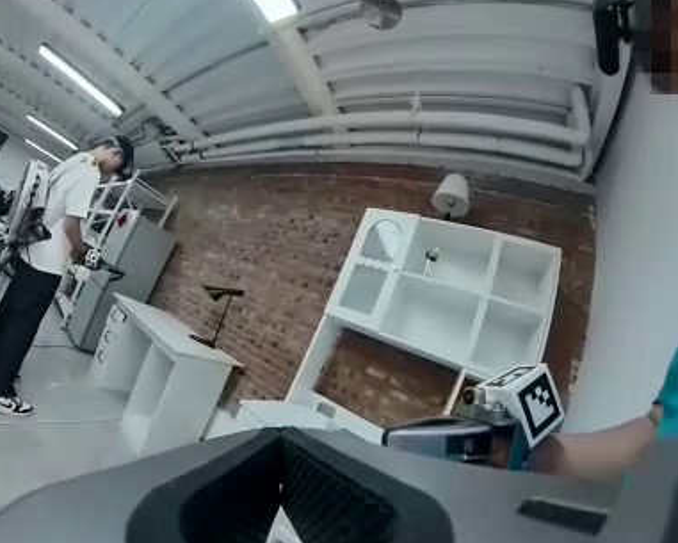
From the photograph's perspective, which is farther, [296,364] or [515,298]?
[296,364]

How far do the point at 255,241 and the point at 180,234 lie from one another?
1.175 metres

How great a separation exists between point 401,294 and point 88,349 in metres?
2.812

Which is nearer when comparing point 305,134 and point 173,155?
point 305,134

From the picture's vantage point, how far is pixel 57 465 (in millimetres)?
626

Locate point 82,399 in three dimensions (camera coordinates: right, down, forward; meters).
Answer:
(-1.739, 0.880, 1.198)

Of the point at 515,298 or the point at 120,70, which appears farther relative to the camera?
the point at 120,70

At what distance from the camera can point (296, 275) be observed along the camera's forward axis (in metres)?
1.933

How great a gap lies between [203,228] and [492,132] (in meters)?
2.597

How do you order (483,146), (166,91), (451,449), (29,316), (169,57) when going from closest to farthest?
(451,449) → (29,316) → (483,146) → (169,57) → (166,91)

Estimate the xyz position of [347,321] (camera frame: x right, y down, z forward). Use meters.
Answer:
(0.048, 0.245, 1.325)

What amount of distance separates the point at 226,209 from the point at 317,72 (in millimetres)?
1511

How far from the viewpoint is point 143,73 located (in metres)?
2.131

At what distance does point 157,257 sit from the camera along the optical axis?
7.882 ft

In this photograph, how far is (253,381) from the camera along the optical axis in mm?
1680

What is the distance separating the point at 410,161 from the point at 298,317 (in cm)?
139.0

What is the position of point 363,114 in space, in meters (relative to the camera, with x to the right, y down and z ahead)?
(0.195, -1.041, 1.715)

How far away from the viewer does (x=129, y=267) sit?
2125mm

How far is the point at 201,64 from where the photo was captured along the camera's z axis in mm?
1975

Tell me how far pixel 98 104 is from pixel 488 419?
514.3 centimetres

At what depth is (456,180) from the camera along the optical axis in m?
1.528

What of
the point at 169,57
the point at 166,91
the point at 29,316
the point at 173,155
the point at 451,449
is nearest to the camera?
the point at 451,449

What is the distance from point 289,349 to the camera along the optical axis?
1.707 meters
